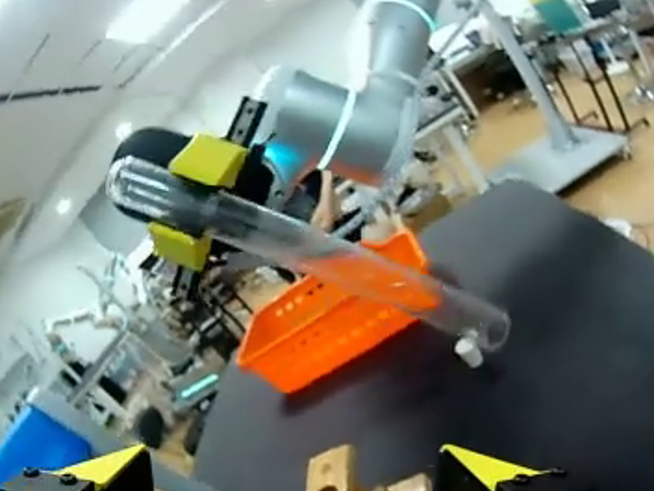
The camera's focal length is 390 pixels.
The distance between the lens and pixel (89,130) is 3.515 m.
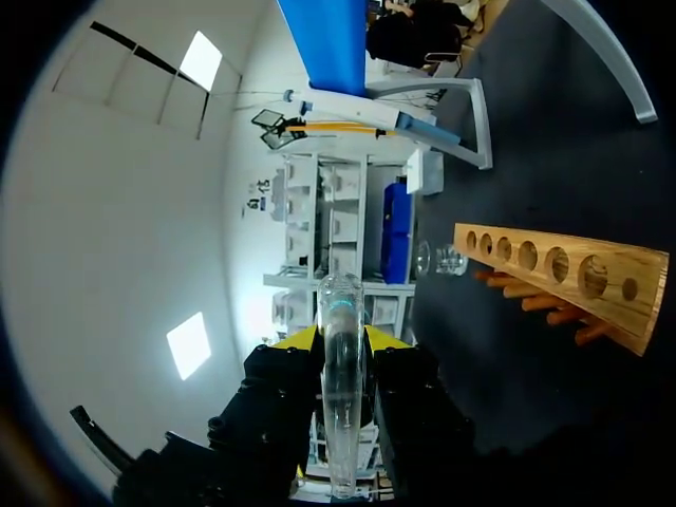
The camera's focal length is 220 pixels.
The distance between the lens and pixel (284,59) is 2.152 m.
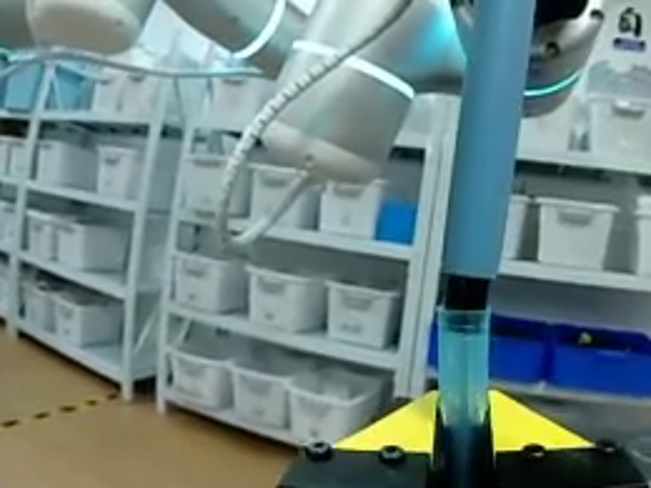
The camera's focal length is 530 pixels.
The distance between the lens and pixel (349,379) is 2.240 m.
